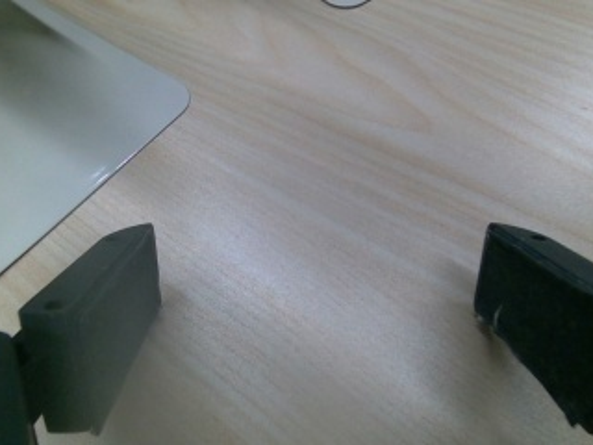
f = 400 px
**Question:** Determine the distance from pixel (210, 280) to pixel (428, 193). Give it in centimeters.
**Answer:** approx 6.8 centimeters

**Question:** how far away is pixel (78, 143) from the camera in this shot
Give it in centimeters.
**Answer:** Pixel (78, 143) sits about 12.5 centimeters away.

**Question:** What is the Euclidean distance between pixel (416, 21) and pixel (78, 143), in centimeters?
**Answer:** It's about 13.2 centimeters.

